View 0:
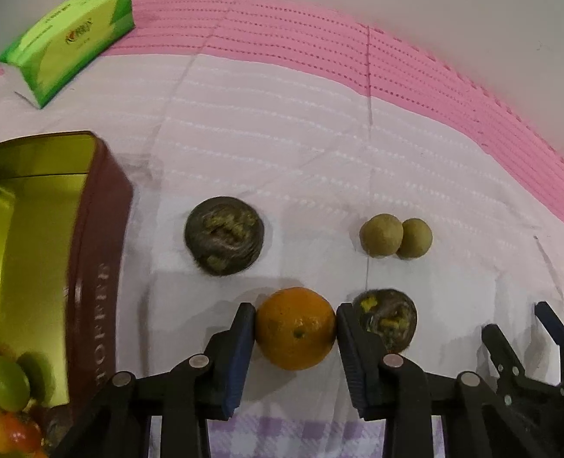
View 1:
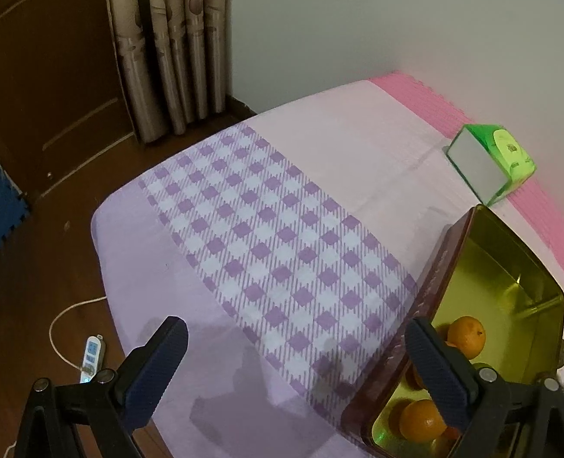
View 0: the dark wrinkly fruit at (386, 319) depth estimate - 12.3 cm.
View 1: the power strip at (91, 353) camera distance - 56.9 cm.
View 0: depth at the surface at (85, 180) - 9.4 cm.
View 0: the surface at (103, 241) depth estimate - 11.1 cm.
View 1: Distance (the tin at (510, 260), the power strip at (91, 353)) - 94.4 cm.
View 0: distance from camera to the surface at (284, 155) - 16.9 cm.
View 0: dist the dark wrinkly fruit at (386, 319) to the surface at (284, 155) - 11.7 cm.
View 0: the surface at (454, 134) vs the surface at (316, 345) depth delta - 10.4 cm.
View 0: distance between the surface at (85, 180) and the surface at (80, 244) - 2.8 cm.
